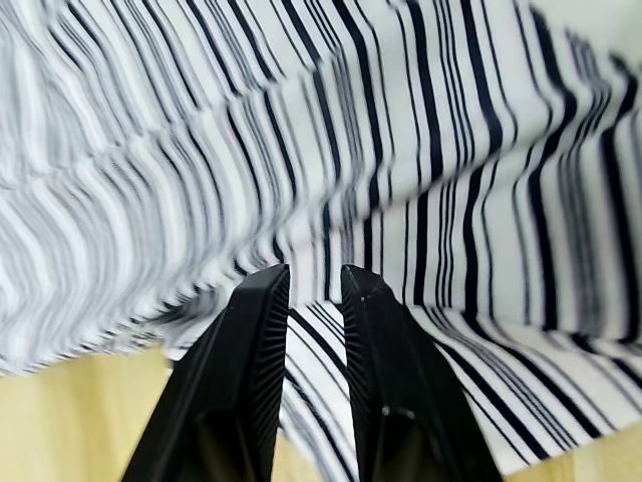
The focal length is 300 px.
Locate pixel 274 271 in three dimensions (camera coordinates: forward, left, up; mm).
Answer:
(83, 14, -4)

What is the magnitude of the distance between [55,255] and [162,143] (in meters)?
0.10

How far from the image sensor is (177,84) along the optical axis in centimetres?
15.2

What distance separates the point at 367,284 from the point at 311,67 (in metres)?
0.10

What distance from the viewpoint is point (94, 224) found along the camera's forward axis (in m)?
0.17

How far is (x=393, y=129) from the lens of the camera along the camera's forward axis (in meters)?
0.12

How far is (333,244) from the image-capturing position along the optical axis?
136 mm

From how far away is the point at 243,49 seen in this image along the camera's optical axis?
0.14 m

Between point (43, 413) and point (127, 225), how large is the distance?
0.16m

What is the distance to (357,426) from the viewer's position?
67 millimetres

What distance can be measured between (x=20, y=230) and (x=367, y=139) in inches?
8.80

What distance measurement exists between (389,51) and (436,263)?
0.09m

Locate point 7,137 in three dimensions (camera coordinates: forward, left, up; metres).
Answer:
(0.185, 0.197, 0.076)

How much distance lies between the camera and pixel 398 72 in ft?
0.39

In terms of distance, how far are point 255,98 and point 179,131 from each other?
44mm

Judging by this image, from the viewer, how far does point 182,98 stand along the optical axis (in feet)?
0.50

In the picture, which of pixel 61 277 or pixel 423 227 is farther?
pixel 61 277

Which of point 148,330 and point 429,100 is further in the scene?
point 148,330

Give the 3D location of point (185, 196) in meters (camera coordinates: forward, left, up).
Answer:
(0.156, 0.071, 0.032)

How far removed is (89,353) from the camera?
0.622ft

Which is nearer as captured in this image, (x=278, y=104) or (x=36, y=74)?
(x=278, y=104)
